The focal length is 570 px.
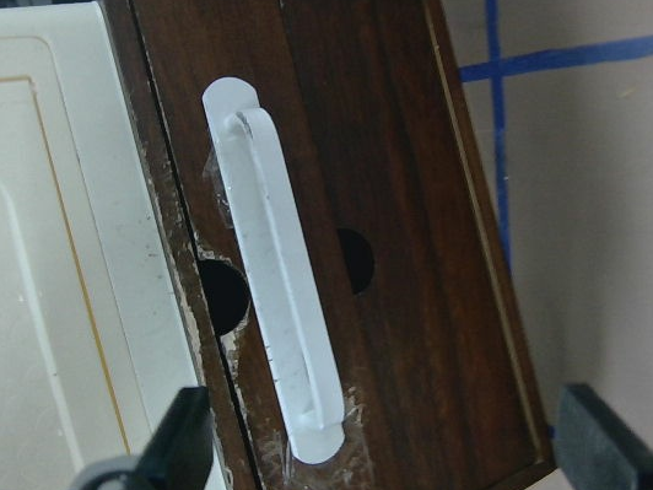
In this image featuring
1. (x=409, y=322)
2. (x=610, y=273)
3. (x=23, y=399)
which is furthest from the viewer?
(x=409, y=322)

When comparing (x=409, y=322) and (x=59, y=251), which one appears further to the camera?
(x=409, y=322)

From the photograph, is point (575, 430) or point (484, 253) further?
point (484, 253)

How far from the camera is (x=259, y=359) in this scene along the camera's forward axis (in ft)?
0.964

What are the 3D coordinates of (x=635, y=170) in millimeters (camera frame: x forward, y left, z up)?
(278, -151, 37)

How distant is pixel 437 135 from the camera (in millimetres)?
354

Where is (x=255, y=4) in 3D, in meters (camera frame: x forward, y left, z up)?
(0.312, 0.038, 0.130)

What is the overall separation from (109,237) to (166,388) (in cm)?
7.8

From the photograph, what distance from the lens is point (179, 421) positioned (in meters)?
0.122

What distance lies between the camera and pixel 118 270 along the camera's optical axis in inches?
10.96

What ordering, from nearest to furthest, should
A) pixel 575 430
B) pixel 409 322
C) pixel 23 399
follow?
pixel 575 430 → pixel 23 399 → pixel 409 322

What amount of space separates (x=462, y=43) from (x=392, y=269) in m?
0.150

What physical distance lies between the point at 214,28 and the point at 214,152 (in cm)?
6.6

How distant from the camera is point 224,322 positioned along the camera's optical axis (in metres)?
0.291

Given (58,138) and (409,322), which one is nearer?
(58,138)

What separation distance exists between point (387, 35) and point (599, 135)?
0.137 meters

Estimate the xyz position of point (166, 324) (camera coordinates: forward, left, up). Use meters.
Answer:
(0.285, 0.079, -0.039)

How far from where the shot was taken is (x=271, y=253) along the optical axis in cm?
28.9

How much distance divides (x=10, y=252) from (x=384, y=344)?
195mm

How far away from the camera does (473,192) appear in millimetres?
362

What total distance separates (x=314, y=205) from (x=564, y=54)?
153 millimetres

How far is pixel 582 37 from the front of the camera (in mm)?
285

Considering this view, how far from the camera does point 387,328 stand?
32.8 cm
